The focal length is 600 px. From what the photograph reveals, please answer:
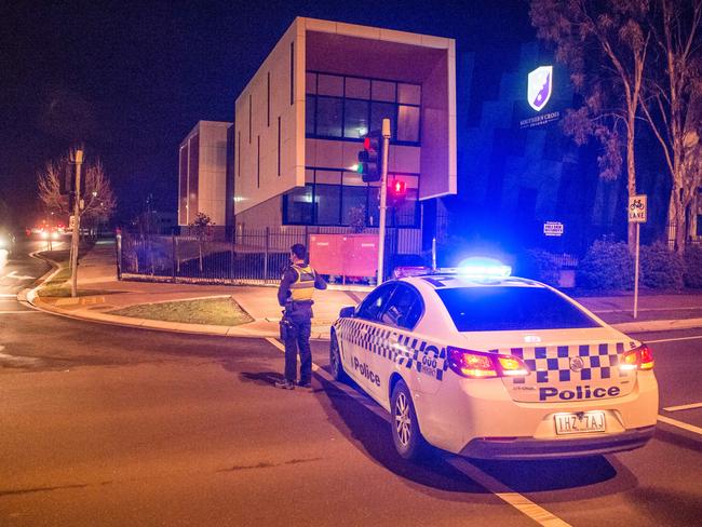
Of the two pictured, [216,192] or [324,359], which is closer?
[324,359]

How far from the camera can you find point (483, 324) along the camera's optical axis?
4.88m

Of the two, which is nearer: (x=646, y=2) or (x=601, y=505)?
(x=601, y=505)

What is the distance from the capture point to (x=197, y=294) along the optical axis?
1839 cm

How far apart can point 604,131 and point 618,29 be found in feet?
11.9

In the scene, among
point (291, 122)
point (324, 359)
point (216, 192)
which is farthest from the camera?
point (216, 192)

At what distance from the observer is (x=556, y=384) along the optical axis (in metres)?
4.41

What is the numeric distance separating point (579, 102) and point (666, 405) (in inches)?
882

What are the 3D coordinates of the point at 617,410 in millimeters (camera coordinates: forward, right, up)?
(4484, 1981, -1097)

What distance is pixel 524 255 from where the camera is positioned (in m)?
22.5

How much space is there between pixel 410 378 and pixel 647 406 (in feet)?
5.96

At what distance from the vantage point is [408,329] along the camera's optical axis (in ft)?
17.6

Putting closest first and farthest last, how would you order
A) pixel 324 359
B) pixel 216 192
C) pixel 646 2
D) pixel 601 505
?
1. pixel 601 505
2. pixel 324 359
3. pixel 646 2
4. pixel 216 192

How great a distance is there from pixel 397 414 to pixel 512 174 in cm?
3020

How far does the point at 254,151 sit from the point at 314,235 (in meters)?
16.7

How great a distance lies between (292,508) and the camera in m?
4.15

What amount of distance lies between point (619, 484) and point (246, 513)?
2821 millimetres

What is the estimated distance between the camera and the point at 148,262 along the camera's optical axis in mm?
26062

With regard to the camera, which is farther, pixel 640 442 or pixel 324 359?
pixel 324 359

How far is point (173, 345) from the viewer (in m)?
10.9

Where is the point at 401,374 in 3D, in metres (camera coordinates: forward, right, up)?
(5.27, 0.44, -0.97)

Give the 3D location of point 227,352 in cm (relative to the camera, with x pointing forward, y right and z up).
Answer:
(1026, -210, -152)

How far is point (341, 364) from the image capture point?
25.3 ft
